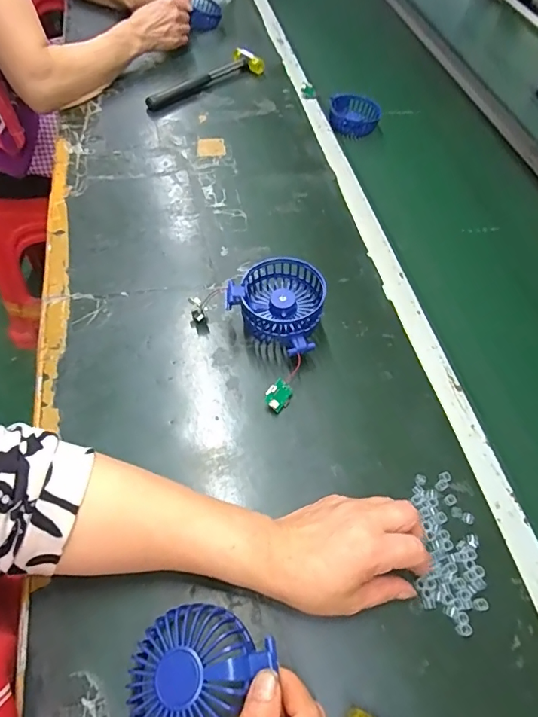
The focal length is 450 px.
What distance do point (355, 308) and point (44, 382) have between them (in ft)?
1.143

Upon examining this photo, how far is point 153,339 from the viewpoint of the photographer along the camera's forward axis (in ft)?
1.610

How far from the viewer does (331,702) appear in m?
0.322

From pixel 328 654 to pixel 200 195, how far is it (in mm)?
549

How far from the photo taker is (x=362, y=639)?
0.346 metres

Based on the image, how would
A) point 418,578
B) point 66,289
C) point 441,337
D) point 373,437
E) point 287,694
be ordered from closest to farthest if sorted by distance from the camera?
point 287,694 < point 418,578 < point 373,437 < point 66,289 < point 441,337

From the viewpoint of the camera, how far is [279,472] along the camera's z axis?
421 millimetres

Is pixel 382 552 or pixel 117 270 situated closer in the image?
pixel 382 552

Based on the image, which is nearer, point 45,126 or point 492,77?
point 45,126

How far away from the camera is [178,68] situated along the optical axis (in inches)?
31.78

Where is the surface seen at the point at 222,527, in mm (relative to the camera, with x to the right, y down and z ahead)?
(-34, 125, 331)

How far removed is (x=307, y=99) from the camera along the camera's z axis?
77.4 centimetres

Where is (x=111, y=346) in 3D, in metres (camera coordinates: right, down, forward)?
(-0.170, -0.013, 0.485)

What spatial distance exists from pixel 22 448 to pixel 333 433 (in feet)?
0.904

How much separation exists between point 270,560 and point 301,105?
715 millimetres

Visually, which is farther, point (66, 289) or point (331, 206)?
point (331, 206)

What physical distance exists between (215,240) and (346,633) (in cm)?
45.2

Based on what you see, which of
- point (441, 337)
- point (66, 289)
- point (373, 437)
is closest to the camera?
point (373, 437)

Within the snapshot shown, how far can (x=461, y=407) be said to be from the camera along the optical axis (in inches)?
18.81

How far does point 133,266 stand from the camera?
1.791ft

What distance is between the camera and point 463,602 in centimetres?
36.6

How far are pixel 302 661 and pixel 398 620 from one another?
0.274 ft

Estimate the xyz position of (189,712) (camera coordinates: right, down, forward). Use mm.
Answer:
(-50, 224, 284)
